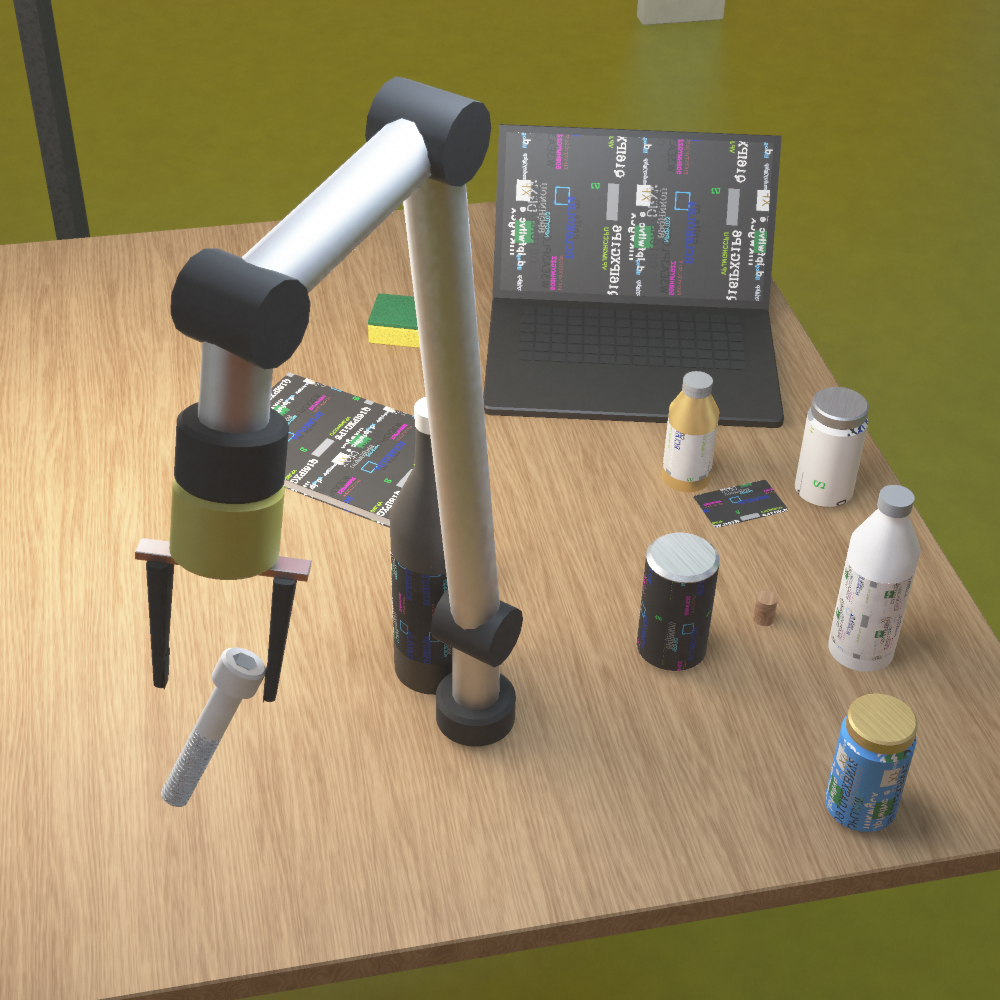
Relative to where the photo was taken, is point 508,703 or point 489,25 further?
point 489,25

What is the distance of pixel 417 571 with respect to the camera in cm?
137.1

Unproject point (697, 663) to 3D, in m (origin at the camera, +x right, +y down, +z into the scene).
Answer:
(0.184, 0.153, 1.495)

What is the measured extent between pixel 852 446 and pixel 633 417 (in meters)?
0.264

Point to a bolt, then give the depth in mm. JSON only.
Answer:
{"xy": [227, 695], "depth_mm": 1030}

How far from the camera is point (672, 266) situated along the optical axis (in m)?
1.937

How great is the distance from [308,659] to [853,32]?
367.7 cm

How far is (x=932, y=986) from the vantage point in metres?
2.226

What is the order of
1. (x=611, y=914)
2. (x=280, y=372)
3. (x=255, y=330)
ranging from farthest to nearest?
(x=280, y=372) → (x=611, y=914) → (x=255, y=330)

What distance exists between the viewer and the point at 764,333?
6.250ft

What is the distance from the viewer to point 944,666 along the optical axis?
1508mm

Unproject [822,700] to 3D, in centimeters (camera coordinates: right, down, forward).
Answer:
(29.6, 18.4, 147.2)

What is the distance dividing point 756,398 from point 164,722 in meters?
0.764

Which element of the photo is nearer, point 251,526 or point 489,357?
point 251,526

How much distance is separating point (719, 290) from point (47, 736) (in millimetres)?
966

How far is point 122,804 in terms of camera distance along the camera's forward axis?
1364 mm

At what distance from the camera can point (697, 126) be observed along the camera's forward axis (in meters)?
4.167

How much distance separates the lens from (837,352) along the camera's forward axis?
3396 mm
